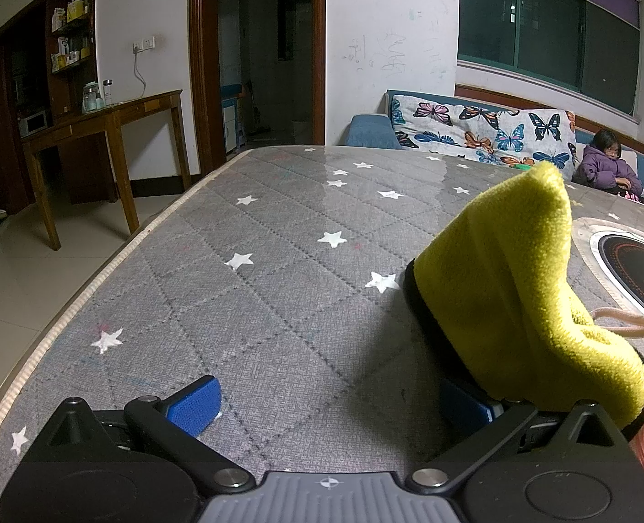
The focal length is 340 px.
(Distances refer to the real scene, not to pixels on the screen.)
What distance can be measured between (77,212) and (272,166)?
267.0cm

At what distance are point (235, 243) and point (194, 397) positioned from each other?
19.2 cm

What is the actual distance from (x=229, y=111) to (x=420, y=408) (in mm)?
3381

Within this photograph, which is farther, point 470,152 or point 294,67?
point 294,67

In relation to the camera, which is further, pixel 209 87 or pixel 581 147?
pixel 209 87

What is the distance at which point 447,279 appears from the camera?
6.86 inches

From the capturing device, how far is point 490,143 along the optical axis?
5.498ft

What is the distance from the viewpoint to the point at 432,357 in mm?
177

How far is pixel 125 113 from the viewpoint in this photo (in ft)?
4.752

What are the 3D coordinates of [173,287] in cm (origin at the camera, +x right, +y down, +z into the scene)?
(-11.0, 1.7, 23.6)

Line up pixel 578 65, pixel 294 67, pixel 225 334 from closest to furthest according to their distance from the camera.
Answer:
pixel 225 334
pixel 578 65
pixel 294 67

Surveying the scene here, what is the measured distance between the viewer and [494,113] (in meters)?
1.636

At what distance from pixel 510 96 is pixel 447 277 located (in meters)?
2.562

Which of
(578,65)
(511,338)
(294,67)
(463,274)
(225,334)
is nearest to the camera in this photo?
(511,338)

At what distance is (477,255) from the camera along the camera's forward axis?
0.469 feet

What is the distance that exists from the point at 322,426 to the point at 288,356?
0.049 m

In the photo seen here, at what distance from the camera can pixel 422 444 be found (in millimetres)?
131

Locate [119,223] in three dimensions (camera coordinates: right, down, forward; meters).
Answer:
(-1.382, -0.297, 2.032)

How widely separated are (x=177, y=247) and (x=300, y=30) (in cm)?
409.2

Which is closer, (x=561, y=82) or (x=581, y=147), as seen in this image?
(x=581, y=147)

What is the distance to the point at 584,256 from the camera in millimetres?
279

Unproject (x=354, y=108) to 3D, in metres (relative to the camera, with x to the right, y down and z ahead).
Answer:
(0.193, -0.972, 1.996)

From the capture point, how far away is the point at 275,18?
138.76 inches
